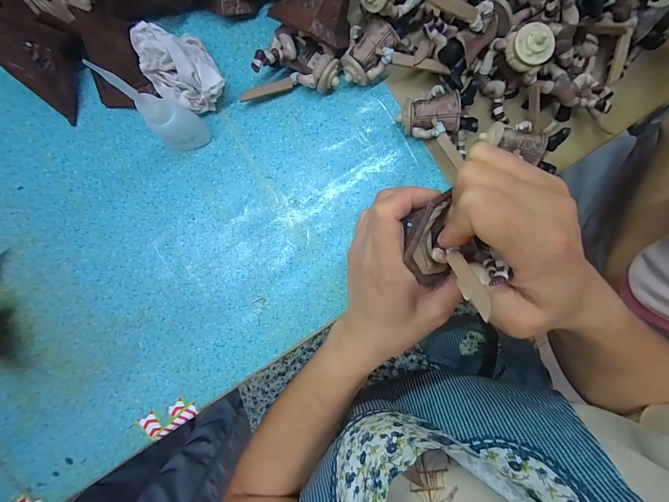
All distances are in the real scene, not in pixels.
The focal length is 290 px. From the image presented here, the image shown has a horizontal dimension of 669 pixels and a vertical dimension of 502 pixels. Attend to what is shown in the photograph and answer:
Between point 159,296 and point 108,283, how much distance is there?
0.047 meters

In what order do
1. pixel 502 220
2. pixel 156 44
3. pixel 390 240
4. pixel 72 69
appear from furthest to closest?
1. pixel 72 69
2. pixel 156 44
3. pixel 390 240
4. pixel 502 220

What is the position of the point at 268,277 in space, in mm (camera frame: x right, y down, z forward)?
(-59, 23, 261)

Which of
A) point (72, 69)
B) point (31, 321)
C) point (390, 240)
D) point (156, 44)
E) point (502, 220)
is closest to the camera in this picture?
point (502, 220)

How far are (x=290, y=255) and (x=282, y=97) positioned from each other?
137 millimetres

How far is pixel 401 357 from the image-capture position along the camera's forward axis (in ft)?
1.168

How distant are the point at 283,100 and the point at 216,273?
16.3 centimetres

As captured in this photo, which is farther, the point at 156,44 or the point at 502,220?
the point at 156,44

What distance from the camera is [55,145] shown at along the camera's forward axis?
10.21 inches

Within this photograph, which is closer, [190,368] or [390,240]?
[390,240]

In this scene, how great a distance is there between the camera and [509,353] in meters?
0.354

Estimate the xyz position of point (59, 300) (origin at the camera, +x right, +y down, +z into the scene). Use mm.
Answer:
(-249, 45, 265)

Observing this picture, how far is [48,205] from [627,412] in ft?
1.729

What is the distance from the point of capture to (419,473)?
20.0cm

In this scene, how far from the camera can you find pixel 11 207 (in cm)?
26.2

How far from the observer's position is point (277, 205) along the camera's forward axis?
258 mm

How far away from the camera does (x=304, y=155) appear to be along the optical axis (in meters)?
0.256

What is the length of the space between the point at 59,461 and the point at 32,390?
7.1 cm

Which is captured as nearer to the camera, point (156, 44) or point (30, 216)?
point (156, 44)

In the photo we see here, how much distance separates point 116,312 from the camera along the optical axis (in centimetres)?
26.4

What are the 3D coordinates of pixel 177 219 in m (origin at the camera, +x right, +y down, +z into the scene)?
(-0.139, -0.028, 0.259)

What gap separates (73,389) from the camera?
0.878 feet

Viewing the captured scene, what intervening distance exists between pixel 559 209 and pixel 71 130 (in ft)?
1.207
